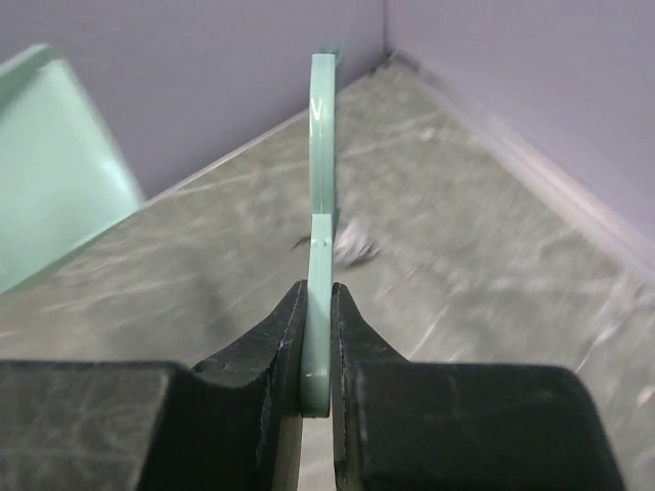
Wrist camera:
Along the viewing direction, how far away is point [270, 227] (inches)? Around 19 inches
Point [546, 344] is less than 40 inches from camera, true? Yes
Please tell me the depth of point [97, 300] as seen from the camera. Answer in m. Around 0.48 metres
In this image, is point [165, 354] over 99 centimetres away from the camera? No
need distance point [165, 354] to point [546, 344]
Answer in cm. Around 40 centimetres
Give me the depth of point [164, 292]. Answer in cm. Around 47 centimetres
